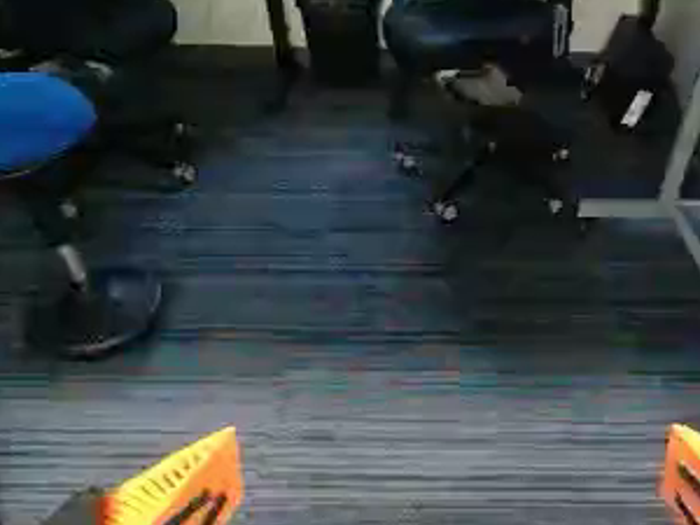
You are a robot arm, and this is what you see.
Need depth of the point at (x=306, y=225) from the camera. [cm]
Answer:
about 182 cm
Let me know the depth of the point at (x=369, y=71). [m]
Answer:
about 2.72 m
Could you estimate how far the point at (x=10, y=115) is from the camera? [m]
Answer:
about 1.15 m
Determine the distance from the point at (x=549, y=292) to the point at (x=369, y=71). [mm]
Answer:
about 1649 mm
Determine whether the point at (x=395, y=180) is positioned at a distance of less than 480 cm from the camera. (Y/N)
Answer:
Y
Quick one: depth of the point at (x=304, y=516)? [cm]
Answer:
about 104 cm
